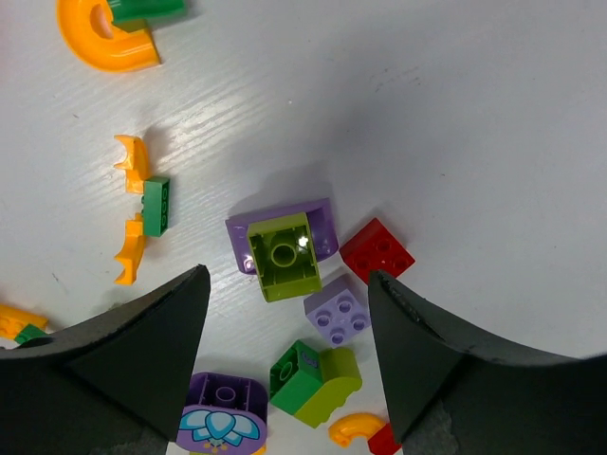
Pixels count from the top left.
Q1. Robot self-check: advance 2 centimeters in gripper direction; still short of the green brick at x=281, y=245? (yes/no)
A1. Yes

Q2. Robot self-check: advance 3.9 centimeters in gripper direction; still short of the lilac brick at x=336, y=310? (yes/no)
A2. No

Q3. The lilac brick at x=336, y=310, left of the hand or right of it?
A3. Right

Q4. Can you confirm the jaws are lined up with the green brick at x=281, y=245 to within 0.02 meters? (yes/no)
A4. No

